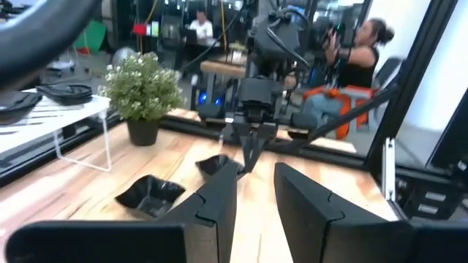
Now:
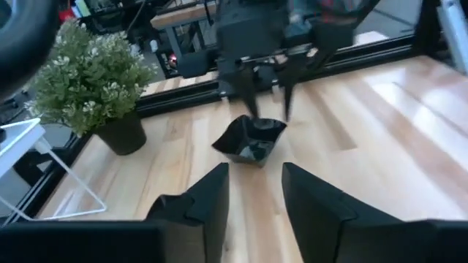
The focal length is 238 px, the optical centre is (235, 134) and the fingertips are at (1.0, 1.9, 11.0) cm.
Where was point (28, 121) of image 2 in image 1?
[103, 98]
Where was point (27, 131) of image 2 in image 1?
[101, 103]
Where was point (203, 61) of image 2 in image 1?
[217, 111]
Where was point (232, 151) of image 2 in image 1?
[208, 172]
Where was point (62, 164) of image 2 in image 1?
[105, 130]
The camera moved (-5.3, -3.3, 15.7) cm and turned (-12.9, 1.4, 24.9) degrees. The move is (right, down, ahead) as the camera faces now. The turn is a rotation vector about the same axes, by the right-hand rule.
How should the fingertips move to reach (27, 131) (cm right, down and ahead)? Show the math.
In image 1: (101, 103)
Lens distortion: small
With the camera's turn undone = (101, 103) rotated by (12.9, -1.4, -24.9) degrees = (77, 112)
Disparity in x = 77 − 27 = 50 px
Pixels from centre = 77 − 235 = -158 px
Depth = (focal length × move right − pixels from centre × move ahead) ÷ disparity = (238 × (-5.3) − (-158) × 15.7) ÷ 50 = (-1261.4 − (-2480.6)) ÷ 50 = 1219.2 ÷ 50 = 24.4 cm
Right of the camera ≈ -21.7 cm
Down from the camera ≈ -0.2 cm
From the fingertips = (right, down, depth) − fingertips = (-21.7, -0.2, 24.4) − (1.0, 1.9, 11.0) = (-22.7, -2.1, 13.4) cm
Is that point where the fingertips would close? no
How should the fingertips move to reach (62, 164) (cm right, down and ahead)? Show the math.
In image 1: (105, 130)
Lens distortion: small
With the camera's turn undone = (105, 130) rotated by (12.9, -1.4, -24.9) degrees = (96, 135)
Disparity in x = 96 − 62 = 34 px
Pixels from centre = 96 − 235 = -139 px
Depth = (focal length × move right − pixels from centre × move ahead) ÷ disparity = (238 × (-5.3) − (-139) × 15.7) ÷ 34 = (-1261.4 − (-2182.3)) ÷ 34 = 920.9 ÷ 34 = 27.1 cm
Right of the camera ≈ -20.0 cm
Down from the camera ≈ 3.5 cm
From the fingertips = (right, down, depth) − fingertips = (-20.0, 3.5, 27.1) − (1.0, 1.9, 11.0) = (-21.0, 1.6, 16.1) cm
Is that point where the fingertips would close? no
